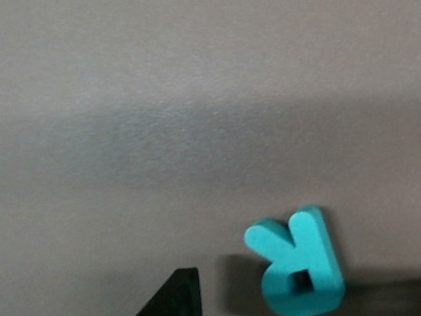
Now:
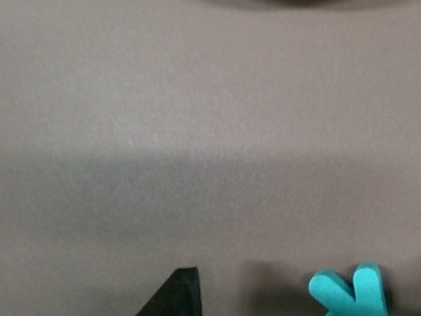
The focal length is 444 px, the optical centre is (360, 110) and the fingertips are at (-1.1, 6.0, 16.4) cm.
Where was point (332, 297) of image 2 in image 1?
[270, 246]
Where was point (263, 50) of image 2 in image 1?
out of view
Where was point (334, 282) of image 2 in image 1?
[271, 230]
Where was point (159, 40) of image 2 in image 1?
out of view
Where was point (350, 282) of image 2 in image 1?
[287, 227]
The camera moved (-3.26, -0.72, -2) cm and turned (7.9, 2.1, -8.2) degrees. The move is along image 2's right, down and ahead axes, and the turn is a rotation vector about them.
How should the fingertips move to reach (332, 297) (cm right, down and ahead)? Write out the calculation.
Match in image 1: (270, 246)
Lens distortion: small
With the camera's turn undone = (270, 246) rotated by (-7.9, -2.1, 8.2) degrees = (224, 301)
Disparity in x = 224 − 332 = -108 px
Pixels from centre = 224 − 360 = -136 px
Depth = (focal length × move right − pixels from centre × move ahead) / disparity = (444 × (-3.26) − (-136) × (-2)) / (-108) = (-1447.44 − 272) / (-108) = -1719.44 / (-108) = 15.9 cm
Right of the camera = (x − centre x) × depth / focal length = (332 − 360) × 15.9 / 444 = -1.0 cm
Down from the camera = (y − centre y) × depth / focal length = (297 − 110) × 15.9 / 444 = 6.7 cm
Offset = (right, down, depth) − fingertips = (-1.0, 6.7, 15.9) − (-1.1, 6.0, 16.4) = (0.1, 0.7, -0.5) cm
Would closing now pinch that exact spot? yes
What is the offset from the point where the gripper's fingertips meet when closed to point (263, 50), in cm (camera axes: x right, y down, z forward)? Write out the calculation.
Match in image 1: out of view, so can't triangulate
Estimated depth ≈ 18.0 cm
Right of the camera = (x − centre x) × depth / focal length = (263 − 360) × 18.0 / 444 = -3.9 cm
Down from the camera = (y − centre y) × depth / focal length = (50 − 110) × 18.0 / 444 = -2.4 cm
Offset = (right, down, depth) − fingertips = (-3.9, -2.4, 18.0) − (-1.1, 6.0, 16.4) = (-2.8, -8.4, 1.6) cm
Would closing now pinch that exact spot? no
